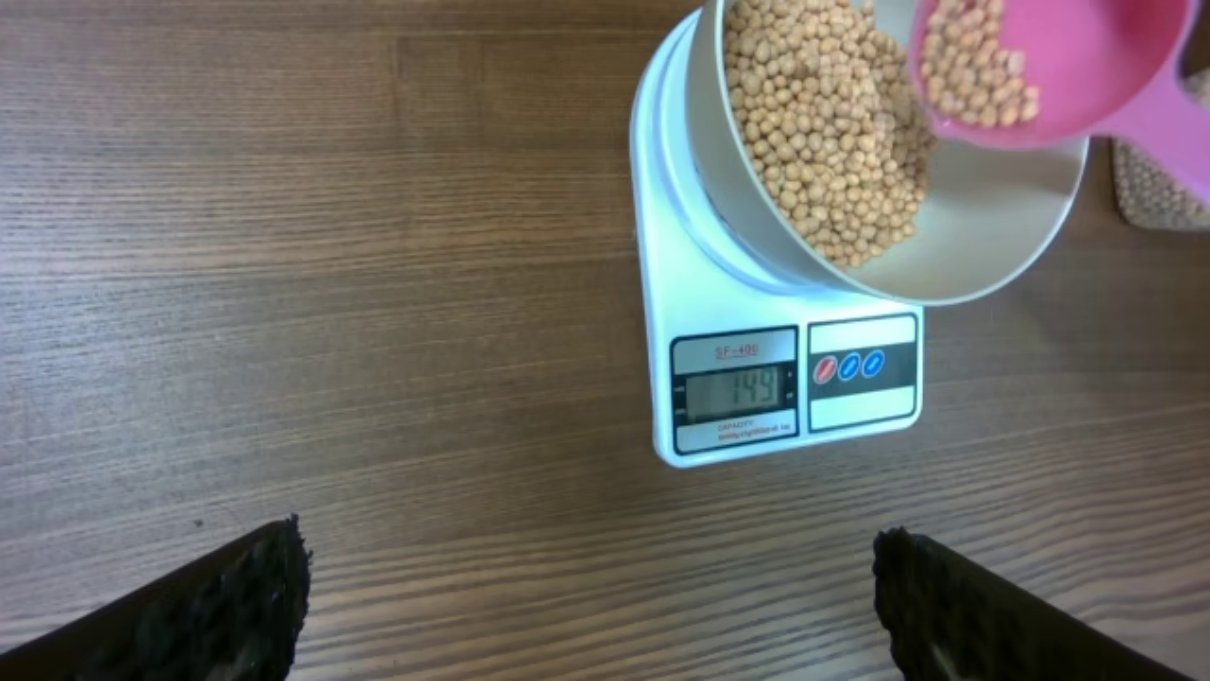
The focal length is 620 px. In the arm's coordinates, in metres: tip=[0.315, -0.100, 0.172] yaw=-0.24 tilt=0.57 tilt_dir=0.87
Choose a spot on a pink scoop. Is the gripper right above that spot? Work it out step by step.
Pink scoop: at (1103, 46)
Where the gripper would land: (489, 435)
Gap right in the picture ≈ 0.171 m
Gap up in the picture ≈ 0.131 m
Picture right, in the arm's axes = (cos(yaw), sin(yaw)) = (cos(-0.24), sin(-0.24)) = (0.971, -0.238)
Picture up, in the arm's axes = (-sin(yaw), cos(yaw)) = (0.238, 0.971)
Move = gap right × picture right + gap up × picture up = 0.171 × (0.971, -0.238) + 0.131 × (0.238, 0.971) = (0.197, 0.087) m
New position = tip + move = (0.315, -0.100) + (0.197, 0.087) = (0.512, -0.013) m
Distance to move = √(0.197² + 0.087²) = 0.215 m
Lined up (within 0.02 m)? 0.215 ≥ 0.02, so no
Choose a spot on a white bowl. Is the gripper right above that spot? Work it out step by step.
White bowl: at (1002, 192)
Where the gripper would land: (489, 435)
Gap right in the picture ≈ 0.206 m
Gap up in the picture ≈ 0.108 m
Picture right, in the arm's axes = (cos(yaw), sin(yaw)) = (cos(-0.24), sin(-0.24)) = (0.971, -0.238)
Picture up, in the arm's axes = (-sin(yaw), cos(yaw)) = (0.238, 0.971)
Move = gap right × picture right + gap up × picture up = 0.206 × (0.971, -0.238) + 0.108 × (0.238, 0.971) = (0.226, 0.056) m
New position = tip + move = (0.315, -0.100) + (0.226, 0.056) = (0.541, -0.044) m
Distance to move = √(0.226² + 0.056²) = 0.233 m
Lined up (within 0.02 m)? 0.233 ≥ 0.02, so no
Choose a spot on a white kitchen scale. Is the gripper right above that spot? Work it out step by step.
White kitchen scale: at (783, 356)
Where the gripper would land: (489, 435)
Gap right in the picture ≈ 0.135 m
Gap up in the picture ≈ 0.037 m
Picture right, in the arm's axes = (cos(yaw), sin(yaw)) = (cos(-0.24), sin(-0.24)) = (0.971, -0.238)
Picture up, in the arm's axes = (-sin(yaw), cos(yaw)) = (0.238, 0.971)
Move = gap right × picture right + gap up × picture up = 0.135 × (0.971, -0.238) + 0.037 × (0.238, 0.971) = (0.140, 0.004) m
New position = tip + move = (0.315, -0.100) + (0.140, 0.004) = (0.455, -0.096) m
Distance to move = √(0.140² + 0.004²) = 0.140 m
Lined up (within 0.02 m)? 0.140 ≥ 0.02, so no
